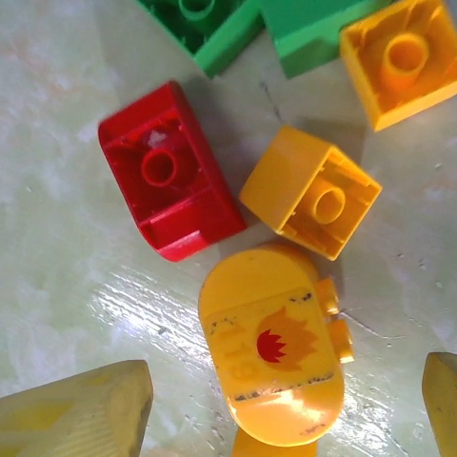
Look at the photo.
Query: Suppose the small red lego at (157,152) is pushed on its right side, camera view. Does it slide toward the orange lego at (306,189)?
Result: No
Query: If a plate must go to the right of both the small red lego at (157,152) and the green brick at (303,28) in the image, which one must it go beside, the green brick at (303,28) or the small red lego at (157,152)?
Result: The green brick
